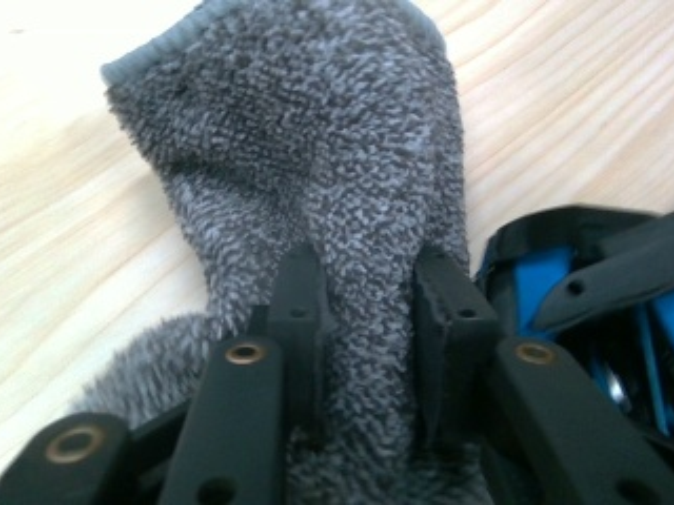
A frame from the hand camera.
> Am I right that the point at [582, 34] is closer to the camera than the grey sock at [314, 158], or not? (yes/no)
No
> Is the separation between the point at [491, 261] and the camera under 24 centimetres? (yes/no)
Yes
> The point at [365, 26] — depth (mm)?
89 millimetres
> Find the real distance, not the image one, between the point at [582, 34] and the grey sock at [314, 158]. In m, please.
0.158 metres
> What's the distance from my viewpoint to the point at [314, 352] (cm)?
7.1 centimetres
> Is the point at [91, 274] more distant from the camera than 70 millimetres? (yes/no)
Yes
